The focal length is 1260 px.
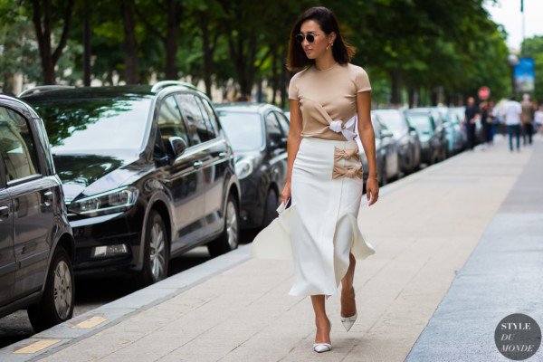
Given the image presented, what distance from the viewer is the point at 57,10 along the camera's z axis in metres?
22.2

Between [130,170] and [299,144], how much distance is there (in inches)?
131

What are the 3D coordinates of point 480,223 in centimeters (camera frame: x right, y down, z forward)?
(231, 47, 1399)

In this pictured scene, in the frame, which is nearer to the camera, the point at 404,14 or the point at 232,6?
the point at 232,6

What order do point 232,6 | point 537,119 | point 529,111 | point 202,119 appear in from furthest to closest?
1. point 537,119
2. point 529,111
3. point 232,6
4. point 202,119

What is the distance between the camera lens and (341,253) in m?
6.57

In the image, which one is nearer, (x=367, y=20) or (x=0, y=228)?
(x=0, y=228)

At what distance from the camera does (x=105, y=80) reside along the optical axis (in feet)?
142

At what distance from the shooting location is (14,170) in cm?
752

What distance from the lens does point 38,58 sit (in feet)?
103

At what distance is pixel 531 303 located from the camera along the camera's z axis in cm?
783

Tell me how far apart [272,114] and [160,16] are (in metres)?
13.3

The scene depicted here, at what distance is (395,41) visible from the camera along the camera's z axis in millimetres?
35031

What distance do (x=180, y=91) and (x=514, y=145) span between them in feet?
119

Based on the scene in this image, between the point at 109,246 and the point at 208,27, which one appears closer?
the point at 109,246

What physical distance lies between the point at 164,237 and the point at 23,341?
3102 mm

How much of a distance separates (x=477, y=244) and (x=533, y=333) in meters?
4.96

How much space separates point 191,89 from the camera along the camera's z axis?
12.4 m

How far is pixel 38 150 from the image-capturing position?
8.07 meters

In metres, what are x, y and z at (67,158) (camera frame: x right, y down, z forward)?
(-1.61, -0.18, 10.00)

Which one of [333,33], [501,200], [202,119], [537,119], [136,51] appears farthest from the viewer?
[537,119]

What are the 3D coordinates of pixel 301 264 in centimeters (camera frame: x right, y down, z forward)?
(16, 43, 656)

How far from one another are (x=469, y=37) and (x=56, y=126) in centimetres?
2603
